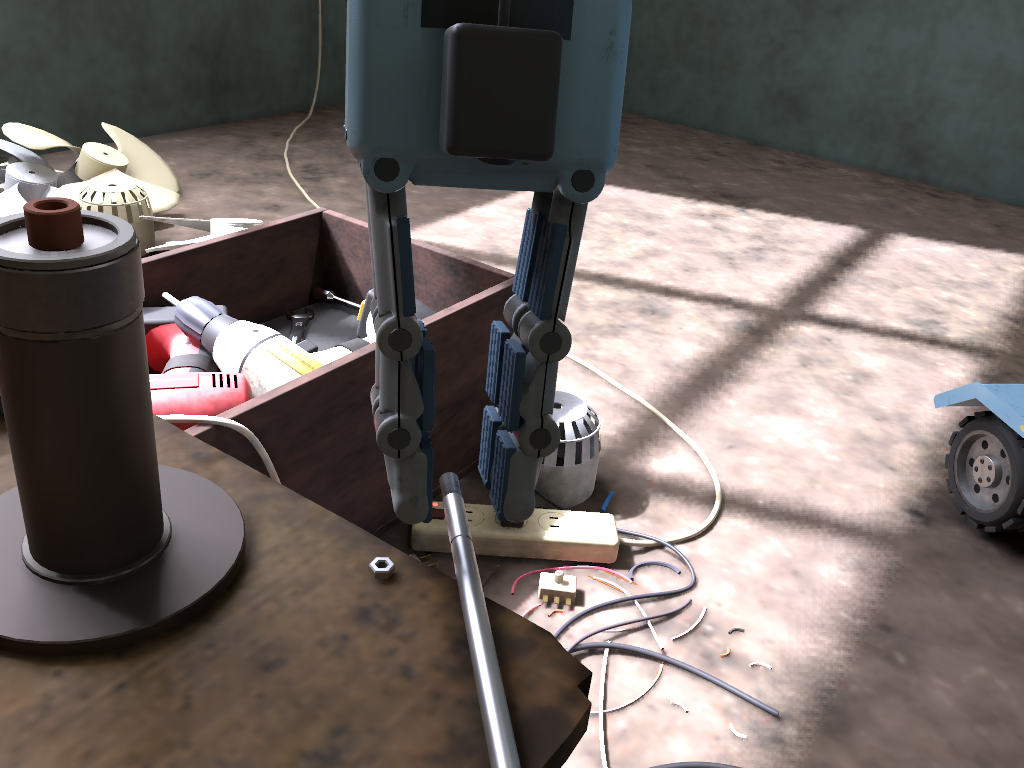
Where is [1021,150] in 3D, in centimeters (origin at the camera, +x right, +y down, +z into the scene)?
(114.8, -52.6, 210.3)

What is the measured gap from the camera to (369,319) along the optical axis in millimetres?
915

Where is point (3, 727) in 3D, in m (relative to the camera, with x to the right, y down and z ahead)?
(-0.139, 0.094, 0.256)

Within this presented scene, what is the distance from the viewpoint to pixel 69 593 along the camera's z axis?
0.29 meters

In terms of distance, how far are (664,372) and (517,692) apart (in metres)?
0.96

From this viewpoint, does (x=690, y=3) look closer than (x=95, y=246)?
No

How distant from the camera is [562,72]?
284 millimetres

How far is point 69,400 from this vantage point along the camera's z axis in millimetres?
269

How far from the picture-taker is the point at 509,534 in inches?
33.23

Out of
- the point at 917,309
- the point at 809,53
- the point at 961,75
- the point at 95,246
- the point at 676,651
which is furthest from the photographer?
the point at 809,53

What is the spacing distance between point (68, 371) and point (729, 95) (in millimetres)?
2395

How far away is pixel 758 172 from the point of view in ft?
7.13

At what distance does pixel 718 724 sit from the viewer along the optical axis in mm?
708

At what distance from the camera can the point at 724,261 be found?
1.62m

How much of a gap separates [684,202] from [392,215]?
5.529 feet

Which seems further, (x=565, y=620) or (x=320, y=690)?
(x=565, y=620)

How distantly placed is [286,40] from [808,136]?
50.99 inches

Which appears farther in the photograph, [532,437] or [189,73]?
[189,73]

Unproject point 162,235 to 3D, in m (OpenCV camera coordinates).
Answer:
(-0.548, -0.233, 1.464)

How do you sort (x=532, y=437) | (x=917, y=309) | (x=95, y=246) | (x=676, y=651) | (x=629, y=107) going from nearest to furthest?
(x=95, y=246) < (x=532, y=437) < (x=676, y=651) < (x=917, y=309) < (x=629, y=107)

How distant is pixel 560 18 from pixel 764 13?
2.27 meters

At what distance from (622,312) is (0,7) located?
1199mm

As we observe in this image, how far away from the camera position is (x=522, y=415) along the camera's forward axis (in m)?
0.32
